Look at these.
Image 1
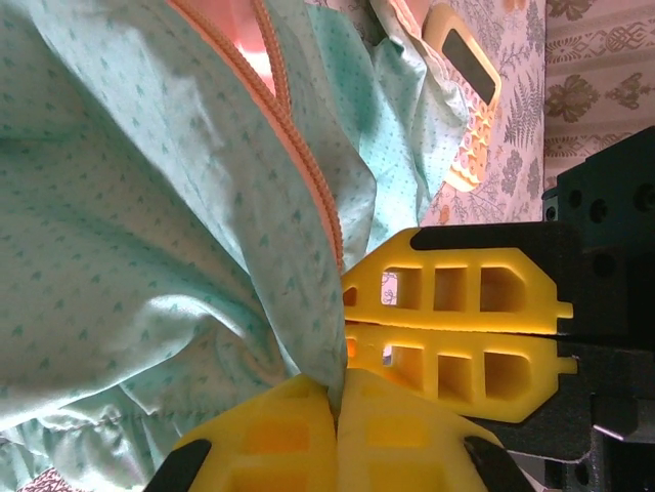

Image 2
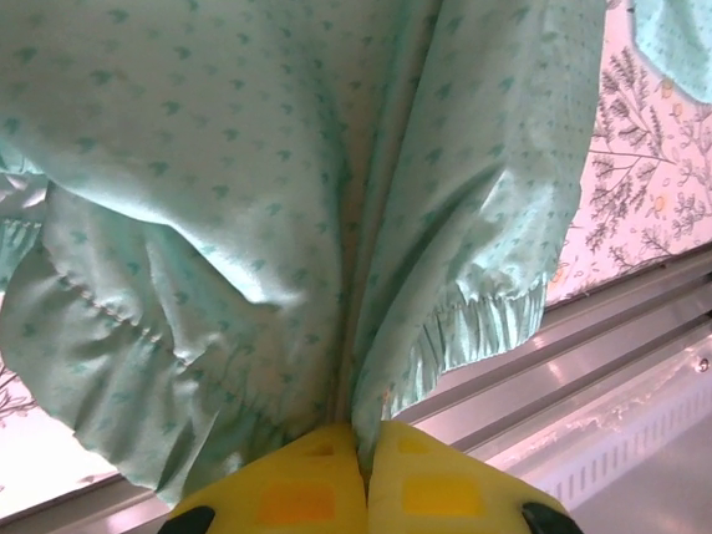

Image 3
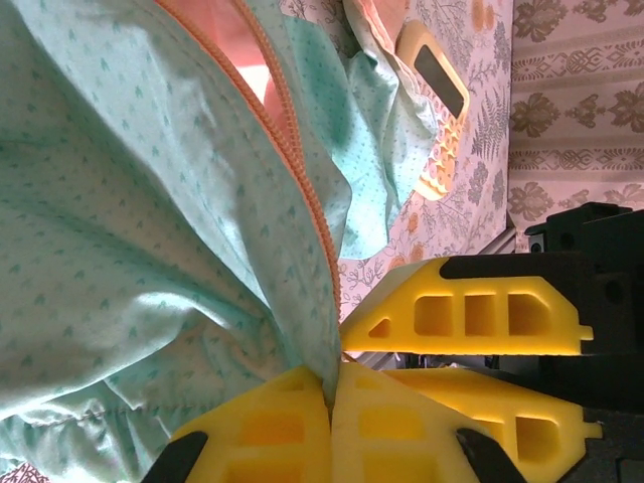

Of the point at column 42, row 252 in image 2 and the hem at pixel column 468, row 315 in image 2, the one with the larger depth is the hem at pixel column 468, row 315 in image 2.
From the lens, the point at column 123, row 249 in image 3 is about 12.6 centimeters away.
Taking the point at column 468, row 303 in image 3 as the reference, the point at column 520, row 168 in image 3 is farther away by 54.6 centimeters.
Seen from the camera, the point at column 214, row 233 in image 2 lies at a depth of 11.8 centimeters.
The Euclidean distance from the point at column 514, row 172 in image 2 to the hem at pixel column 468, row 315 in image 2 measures 4.4 centimeters.
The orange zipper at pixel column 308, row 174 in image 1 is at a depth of 8.9 centimeters.
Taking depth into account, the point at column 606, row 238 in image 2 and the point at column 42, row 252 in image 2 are 26.2 centimeters apart.
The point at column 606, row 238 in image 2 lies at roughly 26.6 centimeters from the camera.
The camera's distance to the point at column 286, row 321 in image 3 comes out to 8.6 centimeters.
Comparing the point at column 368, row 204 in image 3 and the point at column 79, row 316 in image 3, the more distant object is the point at column 368, row 204 in image 3.
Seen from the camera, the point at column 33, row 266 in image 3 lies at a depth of 11.8 centimeters.
